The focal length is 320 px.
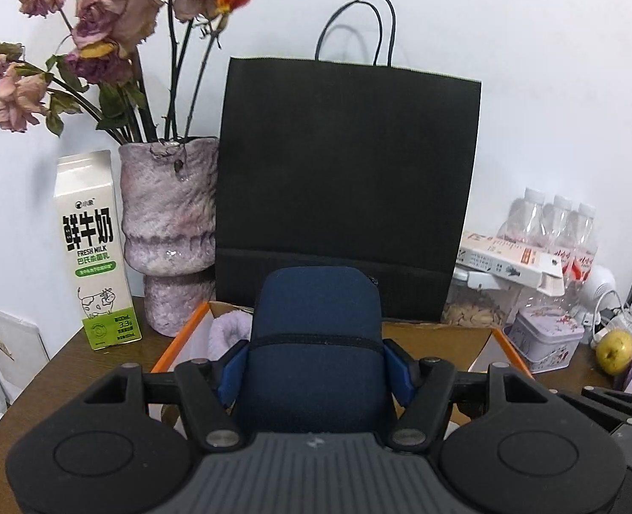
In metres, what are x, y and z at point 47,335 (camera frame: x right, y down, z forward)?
(-0.655, 0.184, 0.551)

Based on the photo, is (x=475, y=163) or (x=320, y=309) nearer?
(x=320, y=309)

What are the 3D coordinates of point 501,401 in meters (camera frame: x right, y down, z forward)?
(0.049, 0.037, 0.067)

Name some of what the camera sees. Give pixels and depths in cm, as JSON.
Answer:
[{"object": "cardboard box", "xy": [437, 337], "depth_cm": 32.2}, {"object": "milk carton", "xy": [95, 248], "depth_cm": 29.1}, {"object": "navy zip pouch", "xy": [316, 324], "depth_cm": 14.1}, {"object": "black paper bag", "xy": [348, 188], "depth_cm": 30.1}, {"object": "wooden table", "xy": [63, 388], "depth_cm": 25.0}]

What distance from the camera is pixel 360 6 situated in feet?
1.046

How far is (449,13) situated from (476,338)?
0.426 m

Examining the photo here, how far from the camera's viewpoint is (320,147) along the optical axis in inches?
11.44

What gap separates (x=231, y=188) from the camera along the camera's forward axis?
0.308 metres

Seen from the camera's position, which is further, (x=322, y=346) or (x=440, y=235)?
(x=440, y=235)

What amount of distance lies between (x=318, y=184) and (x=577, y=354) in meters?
0.484

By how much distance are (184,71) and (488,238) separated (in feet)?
1.551

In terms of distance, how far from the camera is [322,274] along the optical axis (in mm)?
171

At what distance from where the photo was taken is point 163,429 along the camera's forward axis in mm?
56

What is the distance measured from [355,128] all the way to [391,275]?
0.501ft

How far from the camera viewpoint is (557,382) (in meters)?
0.315

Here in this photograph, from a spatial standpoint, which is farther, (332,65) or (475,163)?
(475,163)

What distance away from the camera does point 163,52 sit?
1.138 ft

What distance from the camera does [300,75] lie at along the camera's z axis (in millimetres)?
270
